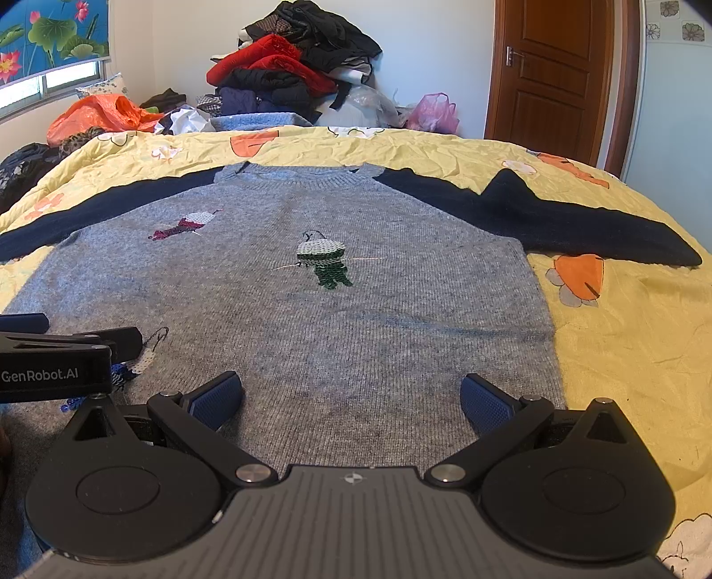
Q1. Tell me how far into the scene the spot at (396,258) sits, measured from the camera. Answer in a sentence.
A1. It's 0.225 m away.

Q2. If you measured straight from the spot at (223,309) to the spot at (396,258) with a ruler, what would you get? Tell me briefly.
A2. Roughly 0.118 m.

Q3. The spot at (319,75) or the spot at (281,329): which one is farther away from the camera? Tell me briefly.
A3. The spot at (319,75), I'd say.

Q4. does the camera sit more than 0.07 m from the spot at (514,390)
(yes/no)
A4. yes

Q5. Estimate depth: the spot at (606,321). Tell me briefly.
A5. 0.173 m.

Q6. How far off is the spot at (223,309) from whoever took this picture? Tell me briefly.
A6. About 0.183 m from the camera.

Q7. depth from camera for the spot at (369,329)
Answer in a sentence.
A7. It's roughly 0.172 m from the lens.

